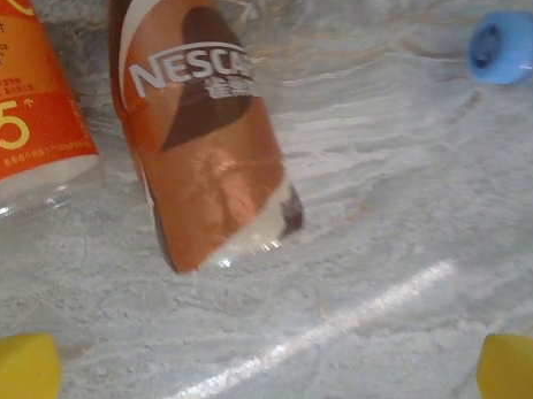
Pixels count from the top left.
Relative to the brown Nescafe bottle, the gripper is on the right.
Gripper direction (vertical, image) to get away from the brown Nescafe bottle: down.
